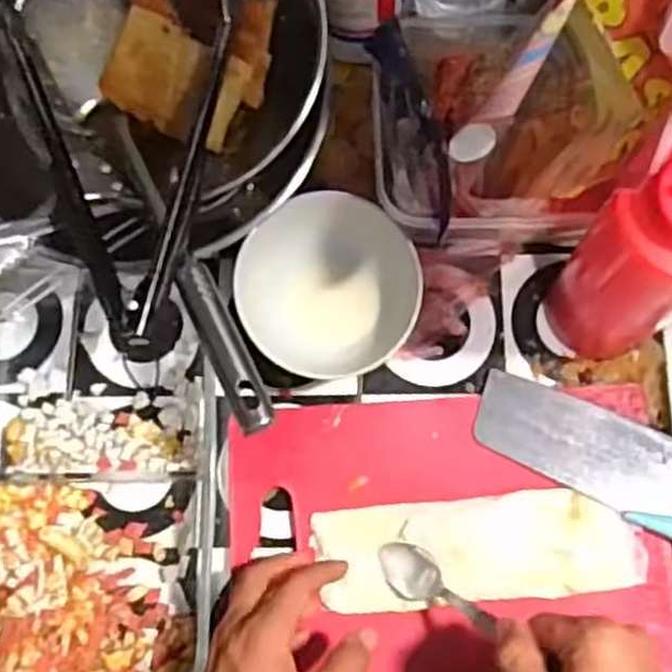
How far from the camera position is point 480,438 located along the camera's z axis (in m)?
0.536

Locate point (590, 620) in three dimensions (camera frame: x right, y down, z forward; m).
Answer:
(0.125, 0.139, 0.399)

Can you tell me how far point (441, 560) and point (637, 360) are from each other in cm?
18.5

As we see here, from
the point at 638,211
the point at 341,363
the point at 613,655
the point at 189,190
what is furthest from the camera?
the point at 341,363

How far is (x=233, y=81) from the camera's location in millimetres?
510

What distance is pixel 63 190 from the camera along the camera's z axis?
0.476m

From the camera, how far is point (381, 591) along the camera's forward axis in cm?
51.9

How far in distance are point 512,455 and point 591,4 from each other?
0.929 ft

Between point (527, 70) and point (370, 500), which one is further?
point (370, 500)

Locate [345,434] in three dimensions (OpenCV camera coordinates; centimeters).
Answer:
(0.7, 6.5, 54.2)

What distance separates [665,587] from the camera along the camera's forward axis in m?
0.504

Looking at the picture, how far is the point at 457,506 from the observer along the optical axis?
20.69 inches

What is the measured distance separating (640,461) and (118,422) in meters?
0.346

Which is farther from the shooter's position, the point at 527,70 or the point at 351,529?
the point at 351,529

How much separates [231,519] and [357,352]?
5.32 inches

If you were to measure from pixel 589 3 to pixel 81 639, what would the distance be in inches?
18.58

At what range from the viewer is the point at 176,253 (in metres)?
0.469

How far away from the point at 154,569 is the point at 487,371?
255mm

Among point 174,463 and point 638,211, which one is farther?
point 174,463

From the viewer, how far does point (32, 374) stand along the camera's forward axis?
0.565 m

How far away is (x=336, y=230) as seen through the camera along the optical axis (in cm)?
54.6

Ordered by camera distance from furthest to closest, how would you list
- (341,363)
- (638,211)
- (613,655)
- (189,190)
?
(341,363)
(189,190)
(613,655)
(638,211)

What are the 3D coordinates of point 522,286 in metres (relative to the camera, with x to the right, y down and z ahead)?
(0.131, -0.035, 0.558)
